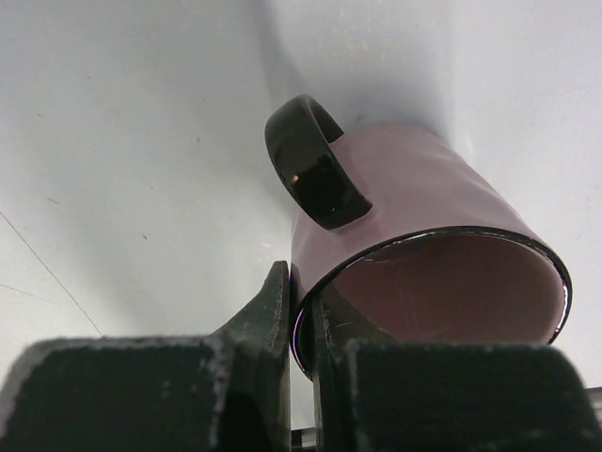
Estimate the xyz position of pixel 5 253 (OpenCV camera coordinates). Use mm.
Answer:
(-158, 13, 192)

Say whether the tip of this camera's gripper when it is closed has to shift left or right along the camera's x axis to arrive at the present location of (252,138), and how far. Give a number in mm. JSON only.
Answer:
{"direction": "left", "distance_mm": 23}

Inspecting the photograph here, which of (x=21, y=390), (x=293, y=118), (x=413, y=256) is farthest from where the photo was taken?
(x=413, y=256)

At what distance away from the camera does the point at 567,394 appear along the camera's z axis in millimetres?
31

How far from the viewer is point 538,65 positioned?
0.158 m

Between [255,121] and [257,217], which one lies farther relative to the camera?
[257,217]

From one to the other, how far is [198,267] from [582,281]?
0.811 feet

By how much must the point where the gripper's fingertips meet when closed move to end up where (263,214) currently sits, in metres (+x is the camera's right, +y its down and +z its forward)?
(-0.020, -0.024, 0.041)

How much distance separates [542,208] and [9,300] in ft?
1.012

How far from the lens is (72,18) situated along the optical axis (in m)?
0.134

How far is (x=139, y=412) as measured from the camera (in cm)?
3.0

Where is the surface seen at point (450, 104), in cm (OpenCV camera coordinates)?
(6.5, -5.5, 16.4)

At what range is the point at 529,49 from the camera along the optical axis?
15.4 cm

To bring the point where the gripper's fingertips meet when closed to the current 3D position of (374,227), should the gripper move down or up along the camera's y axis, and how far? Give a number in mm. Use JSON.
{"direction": "up", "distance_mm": 17}

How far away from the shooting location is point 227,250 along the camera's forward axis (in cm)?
20.2

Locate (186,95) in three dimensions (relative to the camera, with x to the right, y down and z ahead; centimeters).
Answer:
(-4.9, -5.5, 15.3)

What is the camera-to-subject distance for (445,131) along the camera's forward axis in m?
0.171

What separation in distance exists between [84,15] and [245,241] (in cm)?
11.9

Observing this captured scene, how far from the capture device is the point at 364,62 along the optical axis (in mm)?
151

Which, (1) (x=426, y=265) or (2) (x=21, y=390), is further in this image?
(1) (x=426, y=265)

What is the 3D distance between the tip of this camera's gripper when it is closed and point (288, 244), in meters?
0.055

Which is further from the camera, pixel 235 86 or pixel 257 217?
pixel 257 217

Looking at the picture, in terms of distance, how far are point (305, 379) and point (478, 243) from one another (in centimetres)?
18.6

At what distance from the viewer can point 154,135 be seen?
0.162 m

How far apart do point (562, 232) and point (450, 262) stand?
9.7 centimetres

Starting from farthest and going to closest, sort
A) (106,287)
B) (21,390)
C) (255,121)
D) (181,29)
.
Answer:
(106,287), (255,121), (181,29), (21,390)

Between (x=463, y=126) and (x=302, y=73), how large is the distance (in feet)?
0.259
